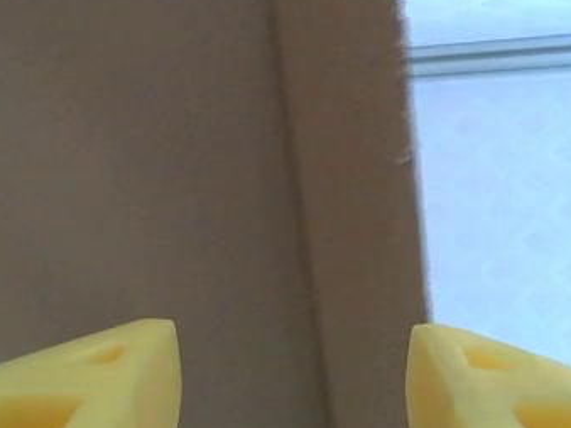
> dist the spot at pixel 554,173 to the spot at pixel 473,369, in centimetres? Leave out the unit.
71.0
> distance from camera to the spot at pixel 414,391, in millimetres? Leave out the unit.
95
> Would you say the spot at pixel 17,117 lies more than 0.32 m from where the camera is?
No.
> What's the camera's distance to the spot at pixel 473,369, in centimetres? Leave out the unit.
7.8
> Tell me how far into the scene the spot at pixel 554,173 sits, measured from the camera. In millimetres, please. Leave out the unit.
729
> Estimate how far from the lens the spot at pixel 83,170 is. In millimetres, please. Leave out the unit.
181
